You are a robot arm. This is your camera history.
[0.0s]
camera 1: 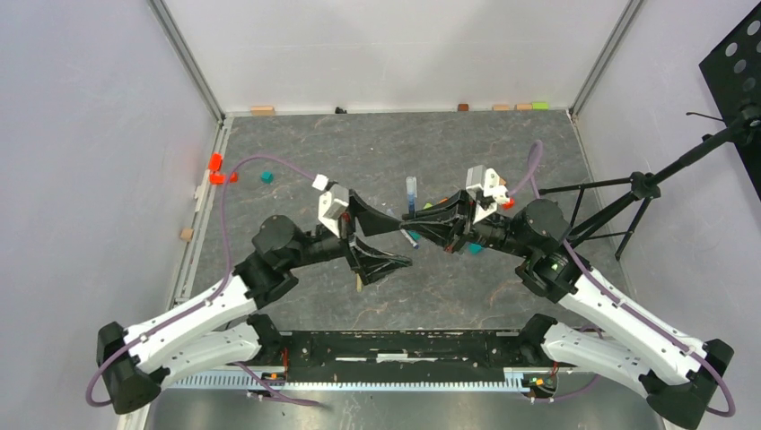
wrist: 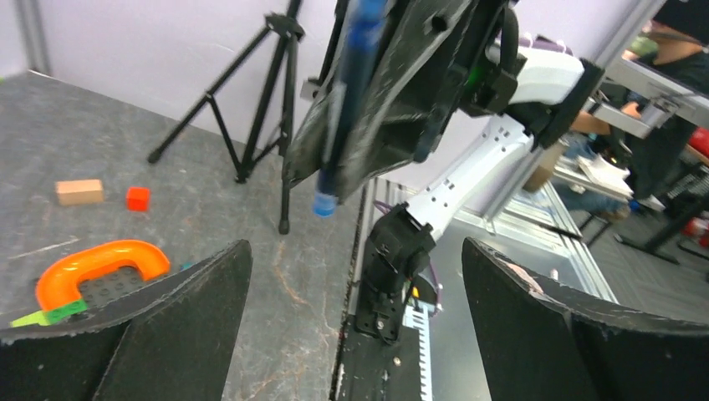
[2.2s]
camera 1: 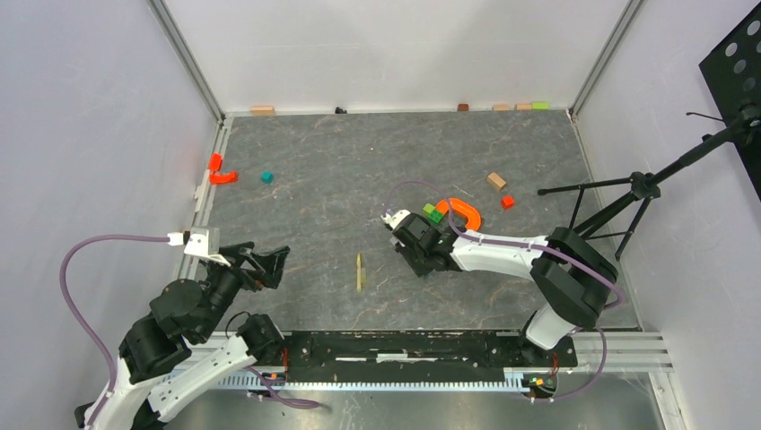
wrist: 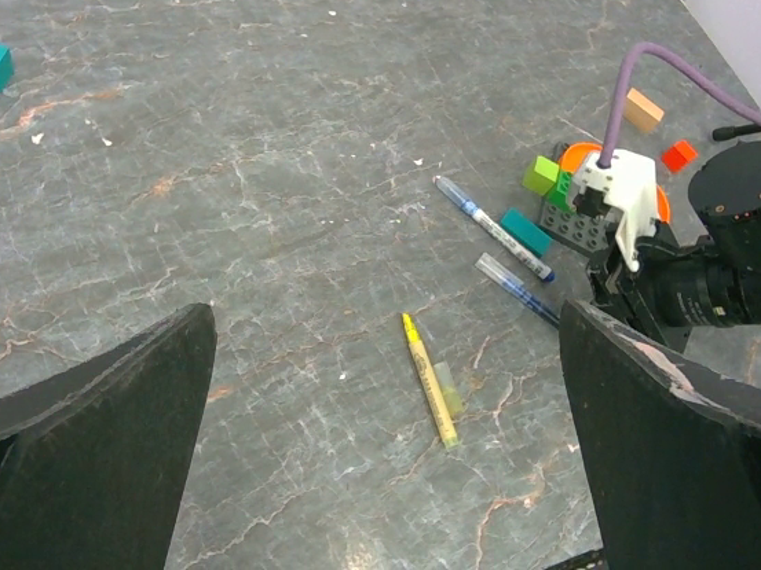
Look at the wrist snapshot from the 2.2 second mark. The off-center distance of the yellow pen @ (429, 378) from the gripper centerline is three centimetres to the right.
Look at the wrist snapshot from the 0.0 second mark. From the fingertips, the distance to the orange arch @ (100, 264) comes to forty-two centimetres.
